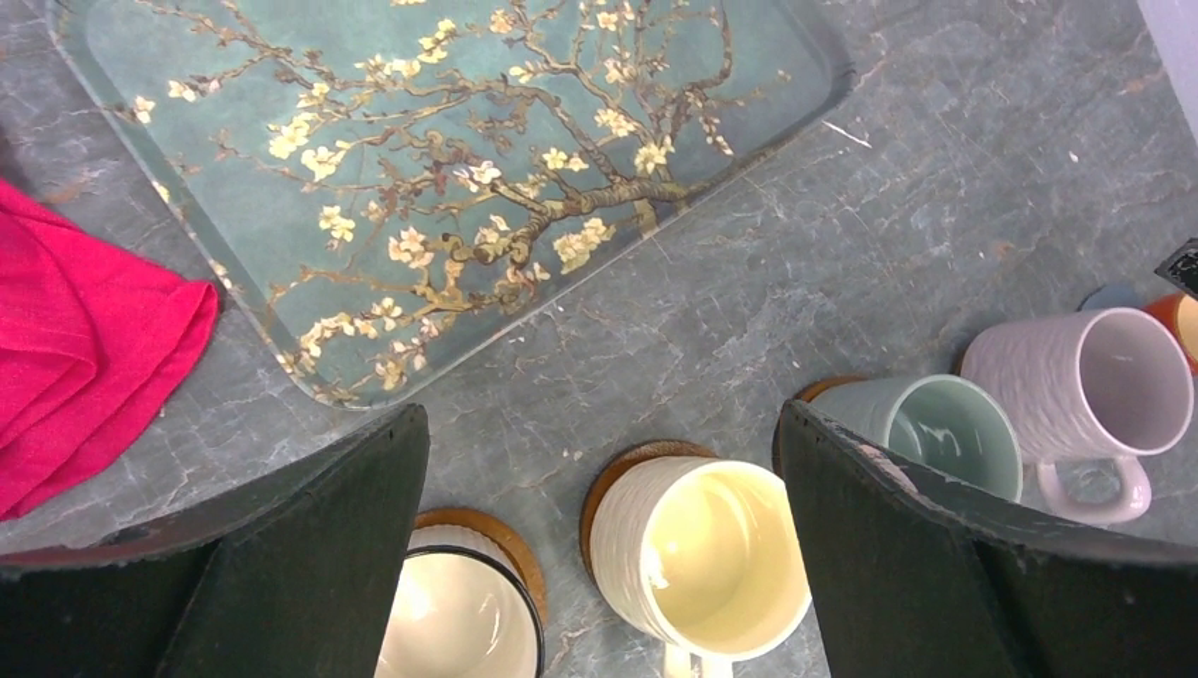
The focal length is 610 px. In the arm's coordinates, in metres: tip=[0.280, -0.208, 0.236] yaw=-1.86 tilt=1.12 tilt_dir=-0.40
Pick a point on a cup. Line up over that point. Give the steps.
Cup: at (1071, 382)
Spot straight below the gripper: (520, 455)
Gap right in the image: about 0.312 m
Gap up in the image: about 0.039 m
Image right, in the arm's axes = (cos(yaw), sin(yaw)) = (cos(-1.86), sin(-1.86)) = (-0.285, -0.958)
Image up, in the arm's axes = (-sin(yaw), cos(yaw)) = (0.958, -0.285)
Move = gap right * image right + gap up * image up = 0.312 * (-0.285, -0.958) + 0.039 * (0.958, -0.285) = (-0.052, -0.310) m
Target = tip + move = (0.280, -0.208) + (-0.052, -0.310) = (0.228, -0.518) m
Length of the move = sqrt((-0.052)^2 + (-0.310)^2) = 0.314 m
Lined up to begin with (within 0.02 m)? 0.314 >= 0.02, so no
